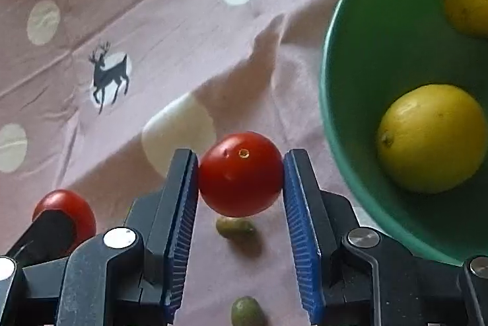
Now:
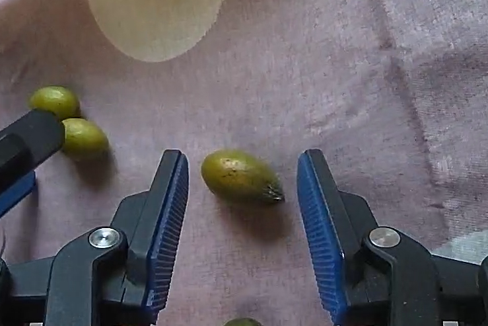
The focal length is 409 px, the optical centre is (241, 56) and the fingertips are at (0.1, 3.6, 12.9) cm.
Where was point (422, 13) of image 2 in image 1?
[296, 120]
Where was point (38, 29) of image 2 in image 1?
[121, 180]
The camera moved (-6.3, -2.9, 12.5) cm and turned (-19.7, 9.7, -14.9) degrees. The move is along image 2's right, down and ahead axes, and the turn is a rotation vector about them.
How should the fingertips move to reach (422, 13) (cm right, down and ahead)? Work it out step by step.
Same point in image 1: (296, 120)
Lens distortion: large, but it has little effect on this depth
With the camera's turn undone = (296, 120) rotated by (19.7, -9.7, 14.9) degrees = (227, -18)
Disparity in x = 227 − 422 = -195 px
Pixels from centre = 227 − 241 = -14 px
Depth = (focal length × move right − pixels from centre × move ahead) ÷ disparity = (409 × (-6.3) − (-14) × 12.5) ÷ (-195) = (-2576.7 − (-175)) ÷ (-195) = -2401.7 ÷ (-195) = 12.3 cm
Right of the camera ≈ 5.9 cm
Down from the camera ≈ -1.4 cm
From the fingertips = (right, down, depth) − fingertips = (5.9, -1.4, 12.3) − (0.1, 3.6, 12.9) = (5.8, -5.0, -0.6) cm
If I closed now, would that point be between the fingertips? no
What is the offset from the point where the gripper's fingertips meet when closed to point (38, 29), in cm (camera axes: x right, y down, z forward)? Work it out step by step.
Same point in image 1: (121, 180)
Lens distortion: too large to triangulate
Estimated depth ≈ 18.7 cm
Right of the camera ≈ -10.2 cm
Down from the camera ≈ -1.3 cm
From the fingertips = (right, down, depth) − fingertips = (-10.2, -1.3, 18.7) − (0.1, 3.6, 12.9) = (-10.3, -4.9, 5.8) cm
If I closed now, would that point be between the fingertips? no
